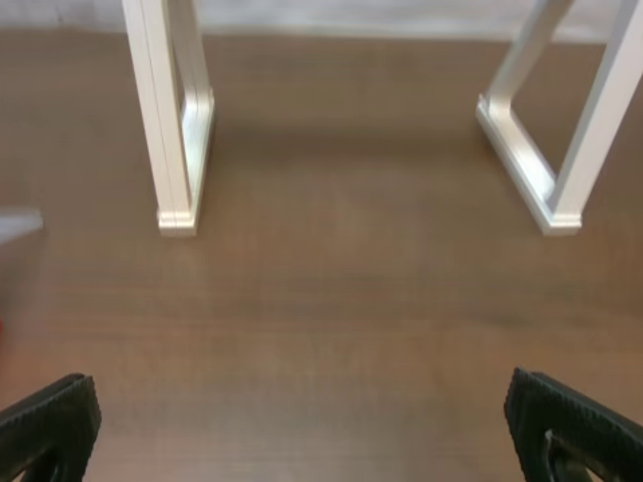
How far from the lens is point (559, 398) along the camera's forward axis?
3.32 inches

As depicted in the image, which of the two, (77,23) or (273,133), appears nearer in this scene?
(273,133)

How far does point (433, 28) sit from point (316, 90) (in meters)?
0.21

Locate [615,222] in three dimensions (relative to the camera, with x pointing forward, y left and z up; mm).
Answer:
(359, -235, 14)

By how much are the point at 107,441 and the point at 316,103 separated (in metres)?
0.35

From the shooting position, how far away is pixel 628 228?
0.36 meters

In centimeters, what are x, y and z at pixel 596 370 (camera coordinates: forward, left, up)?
(27.0, -16.6, -7.8)

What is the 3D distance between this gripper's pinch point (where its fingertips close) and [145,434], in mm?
169

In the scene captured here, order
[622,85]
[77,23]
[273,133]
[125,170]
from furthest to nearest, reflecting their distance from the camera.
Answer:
1. [77,23]
2. [273,133]
3. [125,170]
4. [622,85]

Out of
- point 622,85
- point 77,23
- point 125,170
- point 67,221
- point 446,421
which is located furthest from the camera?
point 77,23

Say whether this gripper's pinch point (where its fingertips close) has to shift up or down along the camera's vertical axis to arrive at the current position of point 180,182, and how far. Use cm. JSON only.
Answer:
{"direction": "up", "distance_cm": 7.1}

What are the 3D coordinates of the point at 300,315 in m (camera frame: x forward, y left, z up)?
(0.280, 0.013, -0.047)

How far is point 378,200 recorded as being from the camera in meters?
0.36

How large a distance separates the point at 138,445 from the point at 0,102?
37.5 centimetres

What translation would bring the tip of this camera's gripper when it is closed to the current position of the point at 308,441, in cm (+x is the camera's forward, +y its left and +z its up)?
(13.0, 0.3, -7.4)

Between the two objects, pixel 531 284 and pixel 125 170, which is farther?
pixel 125 170

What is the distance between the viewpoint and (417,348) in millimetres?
270

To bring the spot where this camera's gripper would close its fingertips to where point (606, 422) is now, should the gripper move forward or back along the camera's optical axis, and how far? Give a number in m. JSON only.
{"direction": "back", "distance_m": 0.025}

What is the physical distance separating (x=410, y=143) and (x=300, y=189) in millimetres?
123

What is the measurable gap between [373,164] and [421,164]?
0.04m

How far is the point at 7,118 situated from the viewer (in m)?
0.40

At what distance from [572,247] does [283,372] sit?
0.24m

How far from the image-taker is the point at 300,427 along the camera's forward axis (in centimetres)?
23.4

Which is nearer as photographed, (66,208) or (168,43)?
(168,43)

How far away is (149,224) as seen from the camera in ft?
1.05

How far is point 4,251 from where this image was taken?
295 mm

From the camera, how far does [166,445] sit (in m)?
0.22
